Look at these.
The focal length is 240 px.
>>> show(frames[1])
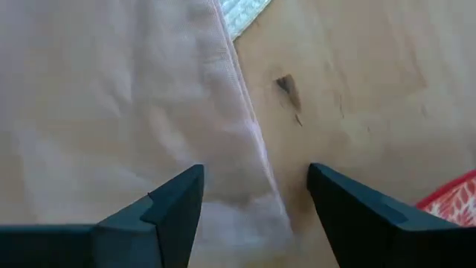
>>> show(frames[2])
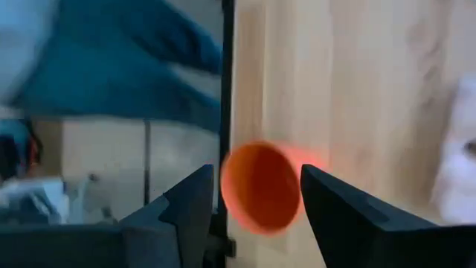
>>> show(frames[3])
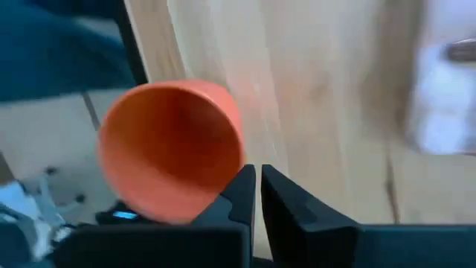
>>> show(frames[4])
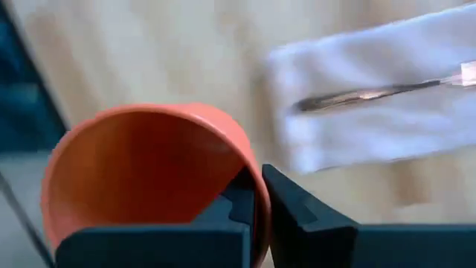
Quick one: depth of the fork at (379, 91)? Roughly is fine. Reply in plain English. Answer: The camera depth at the fork at (379, 91) is 22 cm.
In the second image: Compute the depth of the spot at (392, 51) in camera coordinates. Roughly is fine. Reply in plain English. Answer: Judging by eye, the spot at (392, 51) is 23 cm from the camera.
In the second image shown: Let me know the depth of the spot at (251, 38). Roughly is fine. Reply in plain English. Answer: The camera sees the spot at (251, 38) at a depth of 32 cm.
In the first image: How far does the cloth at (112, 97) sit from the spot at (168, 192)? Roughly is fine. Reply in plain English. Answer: The segment joining the spot at (168, 192) and the cloth at (112, 97) has a length of 7 cm.
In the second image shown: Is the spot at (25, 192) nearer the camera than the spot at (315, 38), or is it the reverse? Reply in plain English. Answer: The spot at (25, 192) and the spot at (315, 38) differ in depth, and the closer of them is the spot at (315, 38).
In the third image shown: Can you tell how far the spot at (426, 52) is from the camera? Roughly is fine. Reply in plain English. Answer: The photo places the spot at (426, 52) at a depth of 15 cm.
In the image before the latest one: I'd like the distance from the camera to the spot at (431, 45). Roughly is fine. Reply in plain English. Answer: Judging by eye, the spot at (431, 45) is 15 cm from the camera.
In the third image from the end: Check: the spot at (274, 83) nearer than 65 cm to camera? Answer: yes
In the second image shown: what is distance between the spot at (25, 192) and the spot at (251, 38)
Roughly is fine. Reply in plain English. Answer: The straight-line distance between the spot at (25, 192) and the spot at (251, 38) is 237 cm.
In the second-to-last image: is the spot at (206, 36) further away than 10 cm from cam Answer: yes
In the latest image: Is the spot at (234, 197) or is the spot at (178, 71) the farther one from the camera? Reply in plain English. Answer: Depth comparison of the spot at (234, 197) and the spot at (178, 71): the farther is the spot at (178, 71).
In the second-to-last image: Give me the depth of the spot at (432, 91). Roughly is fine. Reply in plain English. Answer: The spot at (432, 91) lies at roughly 15 cm from the camera.
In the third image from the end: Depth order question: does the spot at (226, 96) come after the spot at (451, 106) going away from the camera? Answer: yes
